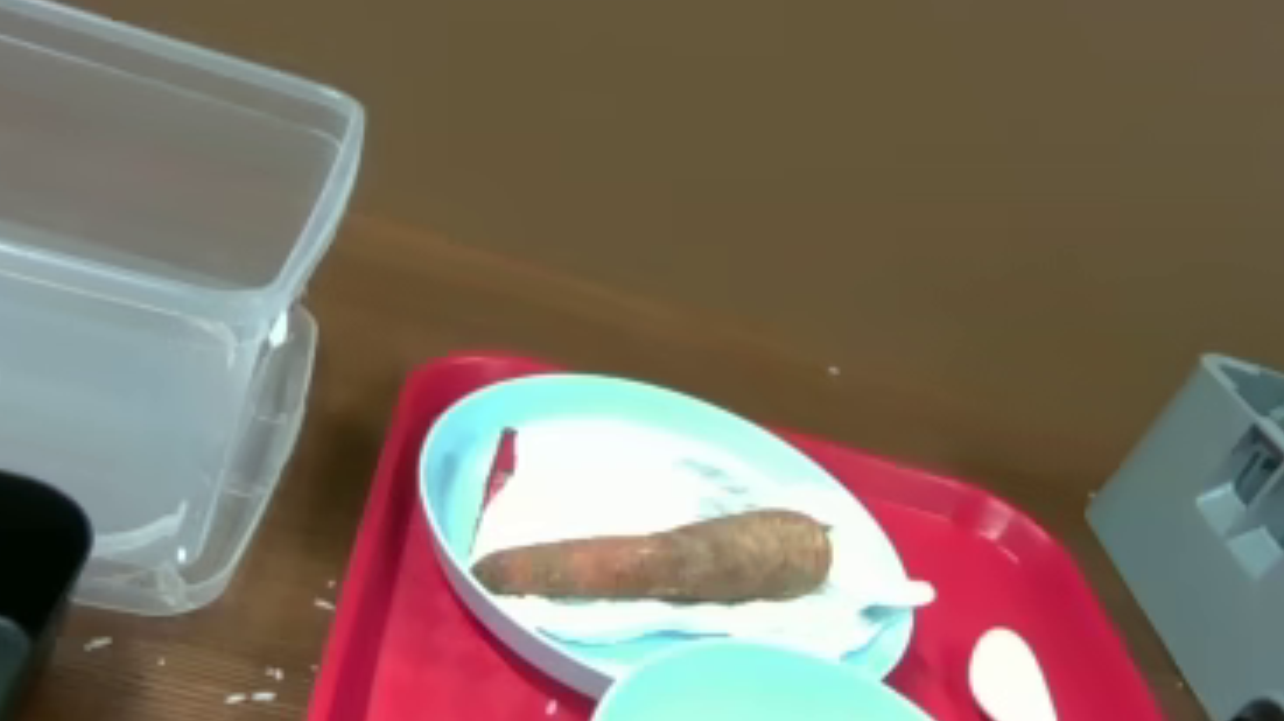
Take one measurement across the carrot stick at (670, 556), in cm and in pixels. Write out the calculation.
Real size ~ 11.9 cm
Edges: (491, 556), (830, 556)
Apparent size = 830 - 491 = 339 px
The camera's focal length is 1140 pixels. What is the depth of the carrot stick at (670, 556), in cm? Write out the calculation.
Depth = focal length * real size / apparent size = 1140 * 11.9 / 339 = 40.0 cm
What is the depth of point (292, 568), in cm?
35.5
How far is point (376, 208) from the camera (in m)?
0.59
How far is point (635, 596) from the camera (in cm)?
37.7
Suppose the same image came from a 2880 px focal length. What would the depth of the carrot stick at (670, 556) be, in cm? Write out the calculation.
Depth = focal length * real size / apparent size = 2880 * 11.9 / 339 = 101.1 cm
